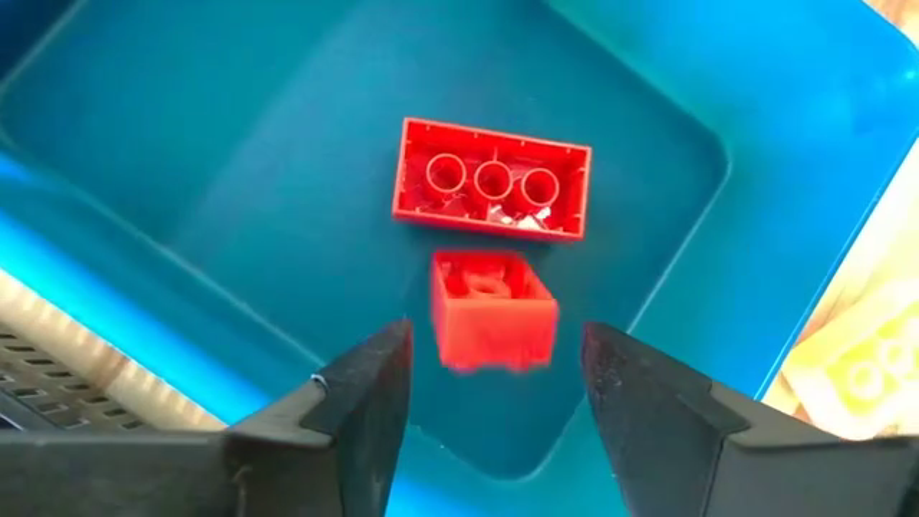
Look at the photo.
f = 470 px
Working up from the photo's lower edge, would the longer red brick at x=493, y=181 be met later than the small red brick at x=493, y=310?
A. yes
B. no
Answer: A.
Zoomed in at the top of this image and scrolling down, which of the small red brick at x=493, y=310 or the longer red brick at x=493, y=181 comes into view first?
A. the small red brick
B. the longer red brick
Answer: B.
